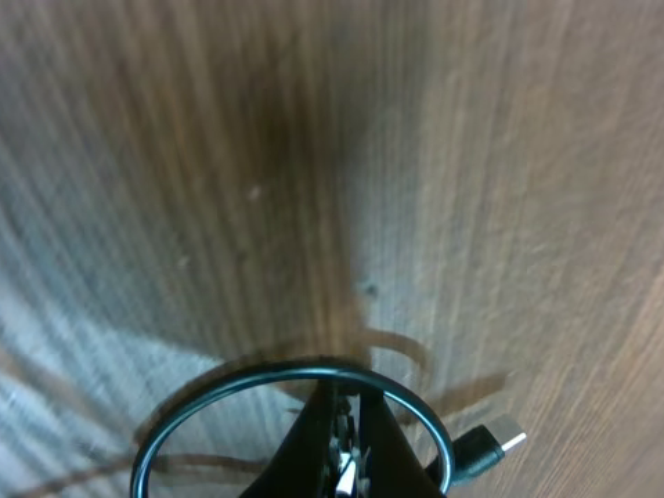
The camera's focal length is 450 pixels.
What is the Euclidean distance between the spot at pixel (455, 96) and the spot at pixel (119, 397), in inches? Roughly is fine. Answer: 3 in.
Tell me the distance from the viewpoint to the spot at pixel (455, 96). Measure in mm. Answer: 64 mm.
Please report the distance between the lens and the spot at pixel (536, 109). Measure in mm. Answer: 68 mm.
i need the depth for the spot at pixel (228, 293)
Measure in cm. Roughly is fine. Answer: 7 cm.
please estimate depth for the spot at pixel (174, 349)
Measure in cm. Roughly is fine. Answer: 8 cm.
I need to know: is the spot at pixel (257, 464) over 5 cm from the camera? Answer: Yes.
